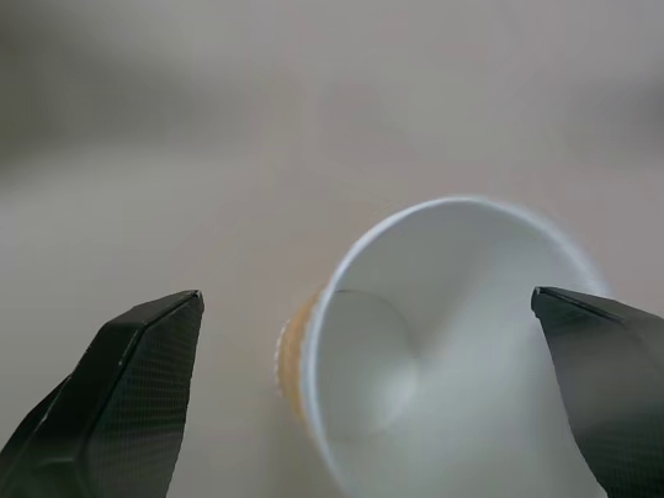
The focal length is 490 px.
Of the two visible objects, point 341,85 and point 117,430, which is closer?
point 117,430

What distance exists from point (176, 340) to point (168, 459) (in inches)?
0.77

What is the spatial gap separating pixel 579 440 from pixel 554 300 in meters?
0.026

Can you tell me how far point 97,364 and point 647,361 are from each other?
0.254 feet

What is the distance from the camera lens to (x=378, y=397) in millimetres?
175

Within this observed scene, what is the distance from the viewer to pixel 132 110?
175 mm

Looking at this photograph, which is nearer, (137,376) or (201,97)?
(137,376)

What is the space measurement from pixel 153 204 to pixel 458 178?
0.126 meters

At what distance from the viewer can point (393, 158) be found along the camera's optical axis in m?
0.206

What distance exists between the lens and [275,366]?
0.533 feet

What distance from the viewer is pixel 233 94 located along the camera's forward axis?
18.9cm

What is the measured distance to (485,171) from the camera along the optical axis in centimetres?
21.8

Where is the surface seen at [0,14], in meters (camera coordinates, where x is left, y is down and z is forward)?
(0.115, -0.082, 0.166)

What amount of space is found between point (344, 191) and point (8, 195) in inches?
4.64

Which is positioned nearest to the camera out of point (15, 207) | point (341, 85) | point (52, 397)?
point (52, 397)

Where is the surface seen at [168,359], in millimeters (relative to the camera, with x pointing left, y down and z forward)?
(28, 19, 81)

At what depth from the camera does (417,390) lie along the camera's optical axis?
0.180m

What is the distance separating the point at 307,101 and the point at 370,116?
0.028 m

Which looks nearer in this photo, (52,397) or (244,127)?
(52,397)

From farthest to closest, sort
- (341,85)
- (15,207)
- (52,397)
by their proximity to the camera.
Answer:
(341,85) > (15,207) > (52,397)

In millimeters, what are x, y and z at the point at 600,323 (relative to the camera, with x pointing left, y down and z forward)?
(-45, 12, 81)

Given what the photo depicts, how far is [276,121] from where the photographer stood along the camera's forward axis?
19.3cm

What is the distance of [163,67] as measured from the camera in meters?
0.182
